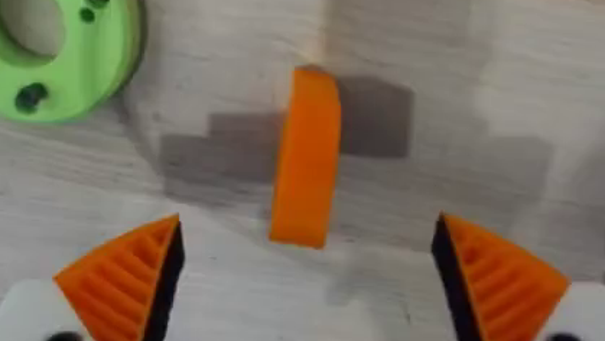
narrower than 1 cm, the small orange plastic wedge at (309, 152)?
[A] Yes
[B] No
[B]
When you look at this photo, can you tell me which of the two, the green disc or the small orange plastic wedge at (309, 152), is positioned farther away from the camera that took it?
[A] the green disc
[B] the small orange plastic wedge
[A]
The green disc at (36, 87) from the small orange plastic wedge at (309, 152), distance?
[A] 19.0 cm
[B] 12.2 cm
[B]
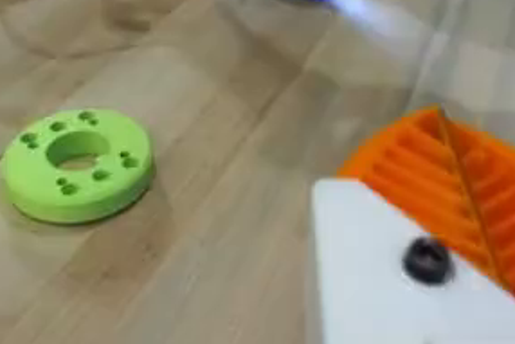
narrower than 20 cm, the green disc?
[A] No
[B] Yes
[B]
